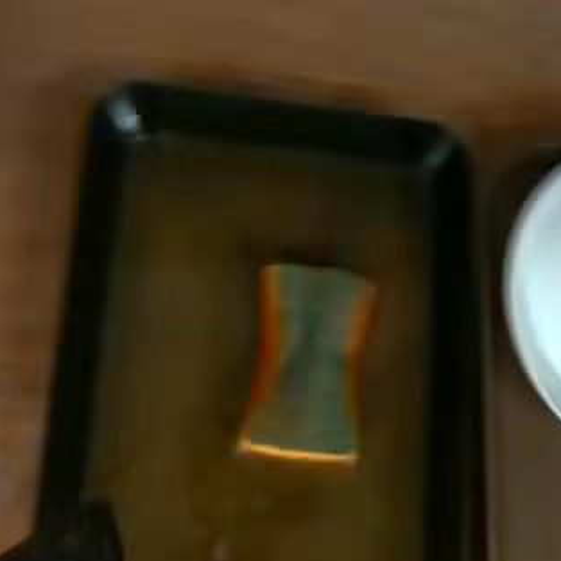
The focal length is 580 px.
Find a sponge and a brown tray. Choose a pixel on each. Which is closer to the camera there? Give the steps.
Sponge: pixel (307, 364), depth ~ 27.9 cm
Brown tray: pixel (527, 536), depth ~ 31.0 cm
Depths: 27.9 < 31.0
Answer: sponge
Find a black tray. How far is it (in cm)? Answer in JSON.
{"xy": [151, 520], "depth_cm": 27.6}
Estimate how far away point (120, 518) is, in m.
0.274
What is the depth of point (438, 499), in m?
0.300
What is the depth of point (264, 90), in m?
0.328
